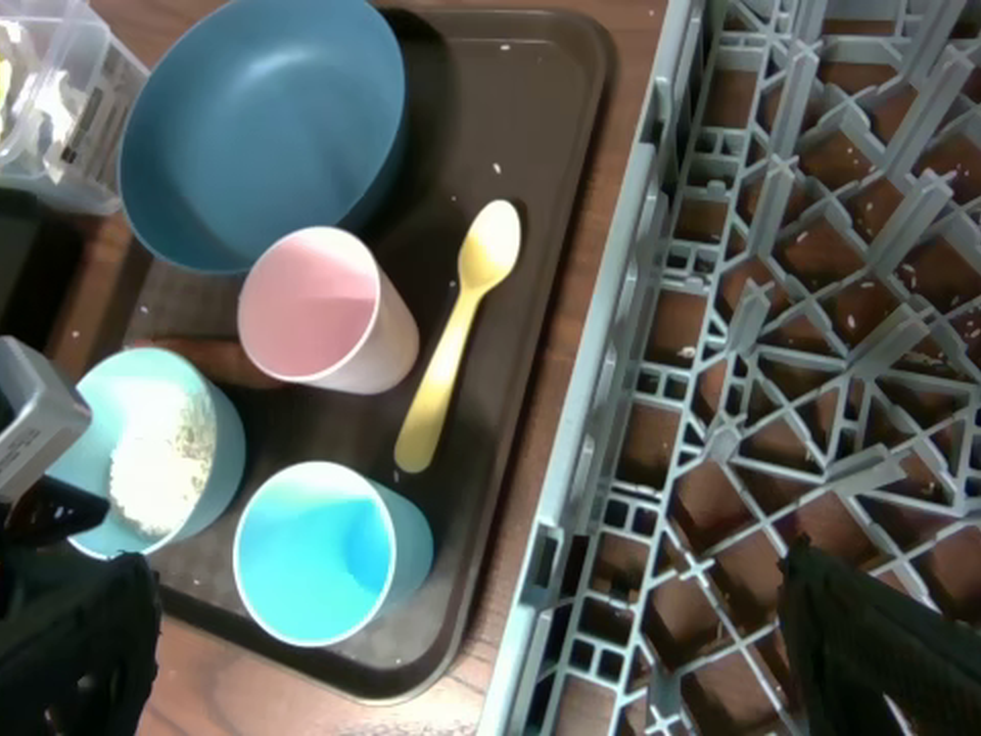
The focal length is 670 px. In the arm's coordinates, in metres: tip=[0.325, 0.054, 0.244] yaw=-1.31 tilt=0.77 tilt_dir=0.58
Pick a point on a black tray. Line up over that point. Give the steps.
Black tray: at (509, 68)
Going straight down, the gripper lands at: (608, 578)
Offset right in the picture ≈ -0.042 m
Offset up in the picture ≈ 0.305 m
Picture right, in the arm's axes = (cos(yaw), sin(yaw)) = (cos(-1.31), sin(-1.31)) = (0.258, -0.966)
Picture up, in the arm's axes = (-sin(yaw), cos(yaw)) = (0.966, 0.258)
Move = offset right × picture right + offset up × picture up = -0.042 × (0.258, -0.966) + 0.305 × (0.966, 0.258) = (0.284, 0.119) m
Target = tip + move = (0.325, 0.054) + (0.284, 0.119) = (0.609, 0.173) m
Length of the move = √(0.284² + 0.119²) = 0.308 m
Lined up before the move (within 0.02 m)? 0.308 ≥ 0.02, so no
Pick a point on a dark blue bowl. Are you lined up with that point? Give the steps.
Dark blue bowl: at (264, 129)
Going straight down, the gripper lands at: (608, 578)
Offset right in the picture ≈ -0.216 m
Offset up in the picture ≈ 0.296 m
Picture right, in the arm's axes = (cos(yaw), sin(yaw)) = (cos(-1.31), sin(-1.31)) = (0.258, -0.966)
Picture up, in the arm's axes = (-sin(yaw), cos(yaw)) = (0.966, 0.258)
Move = offset right × picture right + offset up × picture up = -0.216 × (0.258, -0.966) + 0.296 × (0.966, 0.258) = (0.230, 0.285) m
Target = tip + move = (0.325, 0.054) + (0.230, 0.285) = (0.555, 0.339) m
Length of the move = √(0.230² + 0.285²) = 0.366 m
Lined up (within 0.02 m)? 0.366 ≥ 0.02, so no
